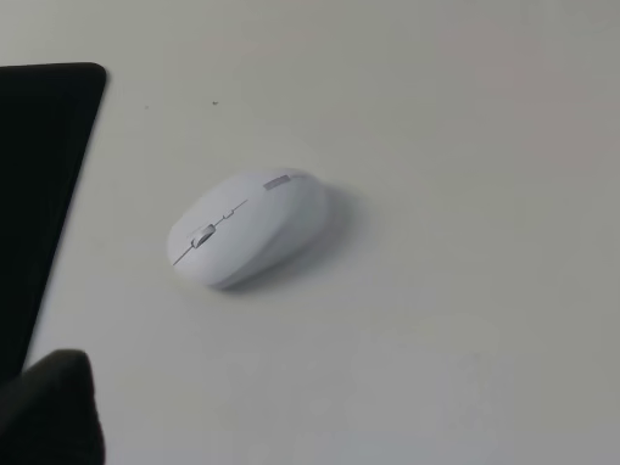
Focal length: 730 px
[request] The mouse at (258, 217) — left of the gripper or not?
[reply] yep
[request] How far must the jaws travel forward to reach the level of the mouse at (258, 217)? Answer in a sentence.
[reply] In the pointing direction, the distance still to close between the jaws and the mouse at (258, 217) is 285 mm.
